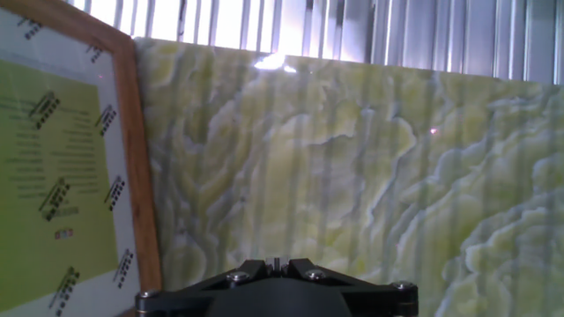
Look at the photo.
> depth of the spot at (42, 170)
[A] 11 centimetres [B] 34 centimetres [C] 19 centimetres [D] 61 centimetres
[B] 34 centimetres
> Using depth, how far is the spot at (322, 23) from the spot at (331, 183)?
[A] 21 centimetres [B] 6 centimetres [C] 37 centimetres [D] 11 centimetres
[A] 21 centimetres
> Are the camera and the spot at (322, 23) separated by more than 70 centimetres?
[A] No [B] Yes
[A] No
